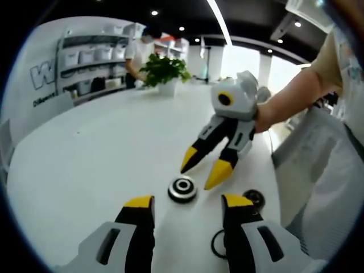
**Question:** Point (x=233, y=200) or the wheel at (x=182, y=188), which one's closer?
**Answer:** Point (x=233, y=200)

**Question:** Give the depth of point (x=104, y=181) relative to the camera. No need to be exact.
**Answer:** 17 cm

**Question:** Estimate depth: point (x=177, y=136). No need to be exact.
**Answer:** 32 cm

**Question:** Give me the depth of point (x=225, y=39). No need to be exact.
**Answer:** 353 cm

**Question:** Tell me the distance between point (x=233, y=200) and the wheel at (x=182, y=188). No need to be exact.
**Answer:** 8 cm

**Question:** camera to point (x=201, y=57) distance pls
No need to be exact.
**Answer:** 175 cm

